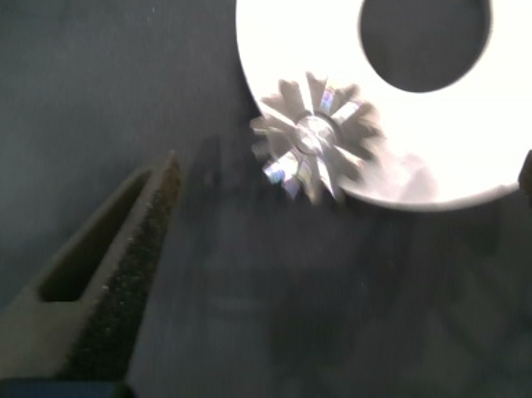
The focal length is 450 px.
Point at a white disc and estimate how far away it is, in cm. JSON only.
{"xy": [463, 130], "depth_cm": 16.6}
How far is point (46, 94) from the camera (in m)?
0.182
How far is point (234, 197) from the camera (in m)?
0.188
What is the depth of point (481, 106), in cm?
16.3
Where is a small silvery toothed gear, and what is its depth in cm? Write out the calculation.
Position in the image: (317, 127)
Endpoints: (253, 122), (372, 155)
Apparent size = √((372 - 253)² + (155 - 122)²) = 123 px
Physical size ≈ 4.1 cm
Distance = focal length · physical size / apparent size = 450 · 4.1 / 123 = 15.0 cm
